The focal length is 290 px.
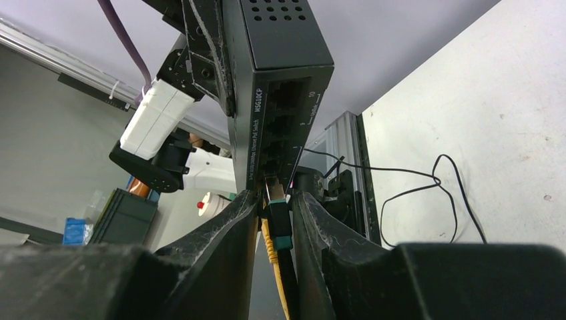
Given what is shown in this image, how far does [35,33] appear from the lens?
0.65 meters

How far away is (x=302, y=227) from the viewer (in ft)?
0.35

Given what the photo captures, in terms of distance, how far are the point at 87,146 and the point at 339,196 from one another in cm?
264.8

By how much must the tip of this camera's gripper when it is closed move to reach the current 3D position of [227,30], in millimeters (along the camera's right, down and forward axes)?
(-26, -88, 5)

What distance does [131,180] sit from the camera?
2.58 meters

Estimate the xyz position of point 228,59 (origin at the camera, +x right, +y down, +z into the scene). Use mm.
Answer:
(-31, -58, 169)

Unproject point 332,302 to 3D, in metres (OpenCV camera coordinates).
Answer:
(0.011, 0.030, 0.060)

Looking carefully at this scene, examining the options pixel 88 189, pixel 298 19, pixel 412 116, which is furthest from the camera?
pixel 88 189

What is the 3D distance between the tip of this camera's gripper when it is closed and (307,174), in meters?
0.41

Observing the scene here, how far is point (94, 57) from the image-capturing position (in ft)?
2.26

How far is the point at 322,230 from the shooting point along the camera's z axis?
0.295 feet

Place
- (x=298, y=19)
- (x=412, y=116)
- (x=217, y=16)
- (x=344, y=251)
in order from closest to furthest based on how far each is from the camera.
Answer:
(x=344, y=251) → (x=298, y=19) → (x=217, y=16) → (x=412, y=116)

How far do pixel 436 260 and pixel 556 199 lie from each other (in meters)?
0.42

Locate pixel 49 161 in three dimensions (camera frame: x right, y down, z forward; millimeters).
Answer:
(-1863, 17, 2300)

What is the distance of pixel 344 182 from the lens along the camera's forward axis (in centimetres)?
64.0

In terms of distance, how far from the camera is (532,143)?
14.47 inches

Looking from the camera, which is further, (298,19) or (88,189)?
(88,189)

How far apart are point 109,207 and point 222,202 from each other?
164.6 centimetres

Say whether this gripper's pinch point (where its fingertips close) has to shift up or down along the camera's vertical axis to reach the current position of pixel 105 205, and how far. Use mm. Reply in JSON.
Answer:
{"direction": "down", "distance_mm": 329}

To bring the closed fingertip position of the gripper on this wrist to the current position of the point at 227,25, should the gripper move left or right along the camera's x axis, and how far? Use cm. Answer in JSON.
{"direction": "left", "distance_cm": 2.5}

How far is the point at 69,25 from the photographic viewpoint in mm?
631

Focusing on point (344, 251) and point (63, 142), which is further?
point (63, 142)

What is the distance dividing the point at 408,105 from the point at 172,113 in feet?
1.50

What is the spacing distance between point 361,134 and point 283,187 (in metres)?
0.58

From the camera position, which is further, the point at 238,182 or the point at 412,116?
the point at 412,116

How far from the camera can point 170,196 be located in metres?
2.53

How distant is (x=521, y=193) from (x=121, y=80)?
0.84m
